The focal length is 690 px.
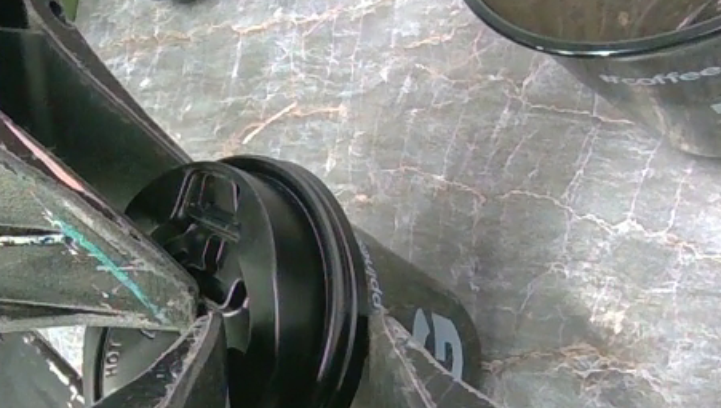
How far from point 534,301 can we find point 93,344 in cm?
13.3

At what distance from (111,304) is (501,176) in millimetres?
137

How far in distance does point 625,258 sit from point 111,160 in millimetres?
152

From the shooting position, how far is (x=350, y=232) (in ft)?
0.509

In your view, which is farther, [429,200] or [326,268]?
[429,200]

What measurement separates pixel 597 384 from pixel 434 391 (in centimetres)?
11.9

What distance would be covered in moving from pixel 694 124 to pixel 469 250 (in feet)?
0.297

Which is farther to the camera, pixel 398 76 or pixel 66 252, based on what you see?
pixel 398 76

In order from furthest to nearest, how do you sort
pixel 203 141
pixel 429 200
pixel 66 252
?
pixel 203 141 → pixel 429 200 → pixel 66 252

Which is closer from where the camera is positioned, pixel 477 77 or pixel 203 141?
pixel 477 77

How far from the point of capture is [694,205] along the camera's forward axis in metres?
0.201

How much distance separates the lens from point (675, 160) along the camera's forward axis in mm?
208

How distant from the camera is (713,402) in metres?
0.182

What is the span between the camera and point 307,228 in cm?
15.1

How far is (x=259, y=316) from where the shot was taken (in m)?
0.141

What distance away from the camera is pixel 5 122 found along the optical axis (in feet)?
0.491

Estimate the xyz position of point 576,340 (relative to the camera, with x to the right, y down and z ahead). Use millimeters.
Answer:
(64, 41, 208)

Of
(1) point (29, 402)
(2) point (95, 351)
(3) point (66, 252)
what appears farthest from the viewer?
(1) point (29, 402)

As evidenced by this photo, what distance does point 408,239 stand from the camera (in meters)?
0.255

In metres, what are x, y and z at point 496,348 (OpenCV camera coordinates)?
(0.043, 0.046, 0.222)

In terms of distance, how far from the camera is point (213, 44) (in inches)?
14.50

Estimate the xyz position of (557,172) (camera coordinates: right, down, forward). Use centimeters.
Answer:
(6.2, -1.0, 22.9)

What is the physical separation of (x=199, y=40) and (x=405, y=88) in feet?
0.498
